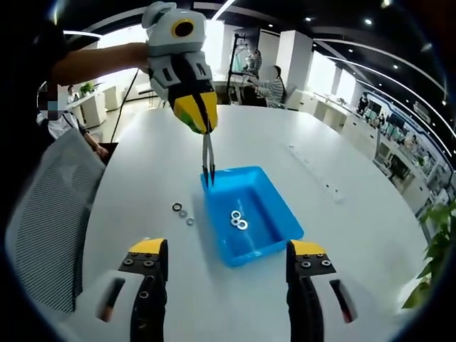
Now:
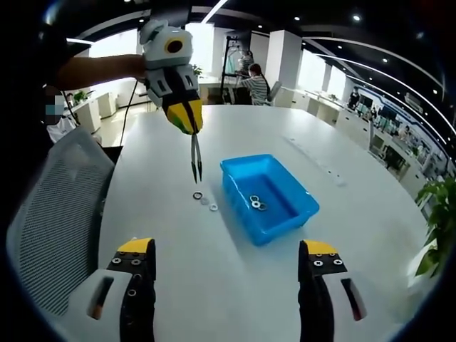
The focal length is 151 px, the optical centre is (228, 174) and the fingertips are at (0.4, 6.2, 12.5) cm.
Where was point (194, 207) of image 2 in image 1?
[172, 219]
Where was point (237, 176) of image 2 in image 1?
[219, 188]
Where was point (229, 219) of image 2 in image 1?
[206, 236]
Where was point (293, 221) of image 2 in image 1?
[275, 247]
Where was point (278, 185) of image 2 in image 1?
[264, 201]
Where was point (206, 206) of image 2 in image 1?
[183, 219]
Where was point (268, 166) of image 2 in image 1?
[255, 179]
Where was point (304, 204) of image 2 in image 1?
[288, 227]
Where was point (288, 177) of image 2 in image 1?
[274, 194]
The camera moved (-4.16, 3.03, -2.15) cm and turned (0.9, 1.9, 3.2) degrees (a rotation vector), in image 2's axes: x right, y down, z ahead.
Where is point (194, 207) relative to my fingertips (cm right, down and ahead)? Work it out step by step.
In image 1: (172, 219)
Lens distortion: too large to triangulate
Estimated depth ≈ 26.1 cm
Right of the camera ≈ -6.2 cm
Down from the camera ≈ 6.0 cm
From the fingertips = (right, down, depth) - fingertips = (-6.2, 6.0, 26.1) - (0.4, 6.2, 12.5) = (-6.6, -0.2, 13.6) cm
Between the fingers? no
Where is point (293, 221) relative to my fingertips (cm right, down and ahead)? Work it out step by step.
In image 1: (275, 247)
Lens distortion: too large to triangulate
Estimated depth ≈ 19.2 cm
Right of the camera ≈ 9.2 cm
Down from the camera ≈ 6.8 cm
From the fingertips = (right, down, depth) - fingertips = (9.2, 6.8, 19.2) - (0.4, 6.2, 12.5) = (8.8, 0.6, 6.7) cm
Between the fingers? no
